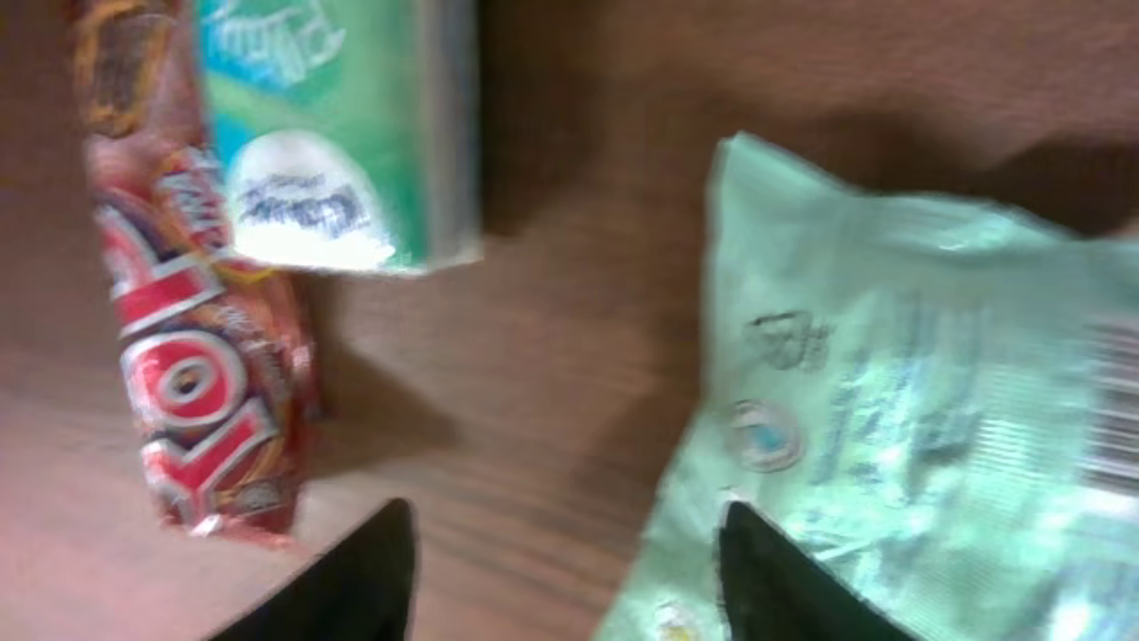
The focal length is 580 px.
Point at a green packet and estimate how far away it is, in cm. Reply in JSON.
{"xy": [339, 77], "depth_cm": 10.2}
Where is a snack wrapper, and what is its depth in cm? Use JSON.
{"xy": [216, 335], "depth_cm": 14.3}
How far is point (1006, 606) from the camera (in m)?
0.115
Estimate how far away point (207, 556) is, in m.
0.204
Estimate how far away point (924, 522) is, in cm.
11.5
